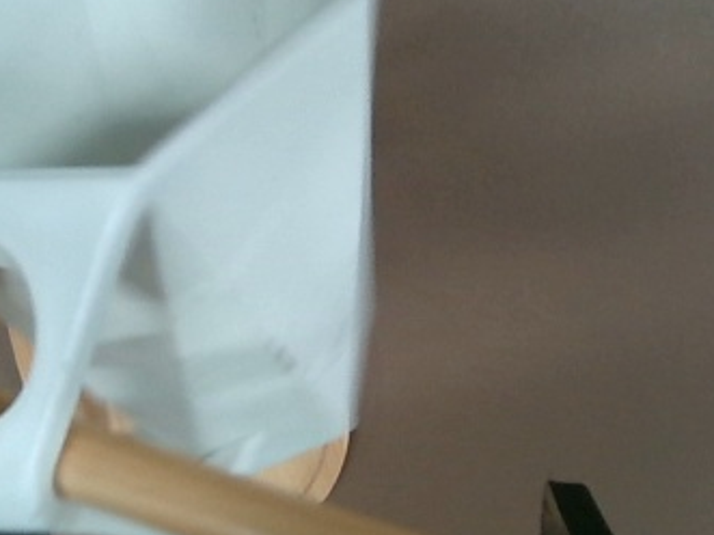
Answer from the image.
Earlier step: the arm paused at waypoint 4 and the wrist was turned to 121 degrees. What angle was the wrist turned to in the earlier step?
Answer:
The wrist was turned to 121 degrees.
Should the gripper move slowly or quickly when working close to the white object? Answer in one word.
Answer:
Slowly
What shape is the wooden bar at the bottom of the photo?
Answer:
It is a long, straight rod that looks rounded like a cylinder.
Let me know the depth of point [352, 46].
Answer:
12.0 centimetres
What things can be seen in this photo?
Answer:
There is a large white object with an opening in it, a light wooden rod, a wooden piece with a curved edge, a small dark object at the bottom edge, and a plain brown surface.
